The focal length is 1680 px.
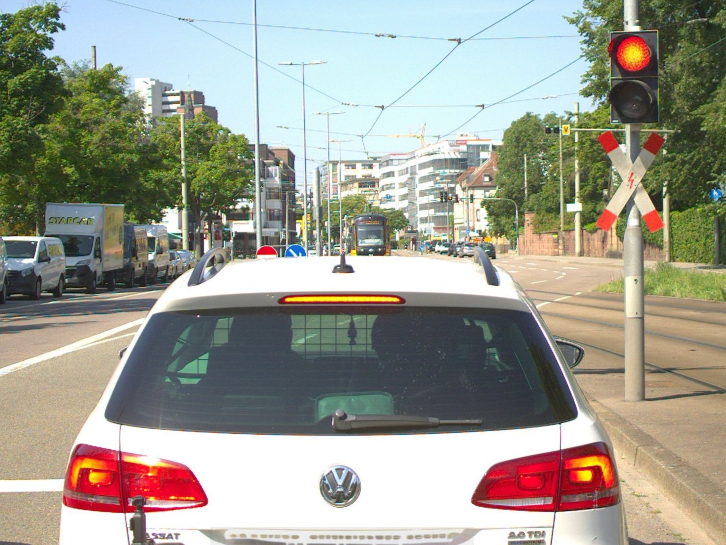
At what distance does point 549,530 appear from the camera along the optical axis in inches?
183

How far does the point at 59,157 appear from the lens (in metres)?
65.6

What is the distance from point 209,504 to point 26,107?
5203 cm

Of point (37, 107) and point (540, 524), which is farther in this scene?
point (37, 107)

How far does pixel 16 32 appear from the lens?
56.2m

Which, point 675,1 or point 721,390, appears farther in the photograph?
point 675,1

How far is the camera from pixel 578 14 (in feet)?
206

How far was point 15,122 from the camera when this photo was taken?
54.0m

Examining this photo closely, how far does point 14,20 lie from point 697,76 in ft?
77.4

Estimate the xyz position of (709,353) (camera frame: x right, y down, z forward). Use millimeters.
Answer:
(4021, 941, 19448)

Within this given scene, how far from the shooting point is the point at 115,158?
217 feet

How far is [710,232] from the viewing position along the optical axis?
73.3m

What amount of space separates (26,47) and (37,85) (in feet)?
4.18

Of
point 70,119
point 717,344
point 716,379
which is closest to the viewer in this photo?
point 716,379

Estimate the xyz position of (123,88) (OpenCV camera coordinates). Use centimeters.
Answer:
(-1044, -797, 7344)

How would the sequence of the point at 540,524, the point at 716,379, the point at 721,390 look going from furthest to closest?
the point at 716,379, the point at 721,390, the point at 540,524

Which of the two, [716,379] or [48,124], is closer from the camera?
[716,379]

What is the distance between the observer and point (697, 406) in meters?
13.4

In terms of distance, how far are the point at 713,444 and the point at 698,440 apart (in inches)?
6.6

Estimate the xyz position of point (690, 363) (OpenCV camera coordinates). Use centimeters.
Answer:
(354, 97, 1813)

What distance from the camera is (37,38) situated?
55.1 metres

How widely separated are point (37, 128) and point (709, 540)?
158 ft

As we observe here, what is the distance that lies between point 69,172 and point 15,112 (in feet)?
32.8
